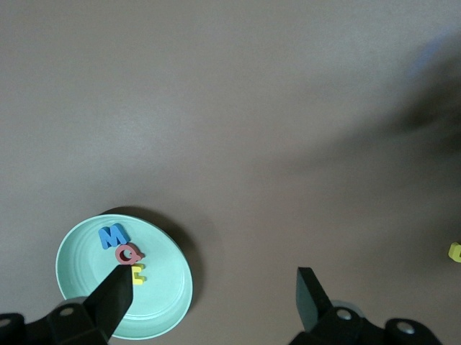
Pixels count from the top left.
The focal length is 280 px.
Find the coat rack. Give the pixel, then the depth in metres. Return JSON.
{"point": null, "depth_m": null}
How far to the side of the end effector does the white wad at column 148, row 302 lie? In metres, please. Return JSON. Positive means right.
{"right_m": null}
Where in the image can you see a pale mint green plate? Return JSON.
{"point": [157, 302]}
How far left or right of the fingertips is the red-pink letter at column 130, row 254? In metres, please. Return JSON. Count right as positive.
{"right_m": -0.136}
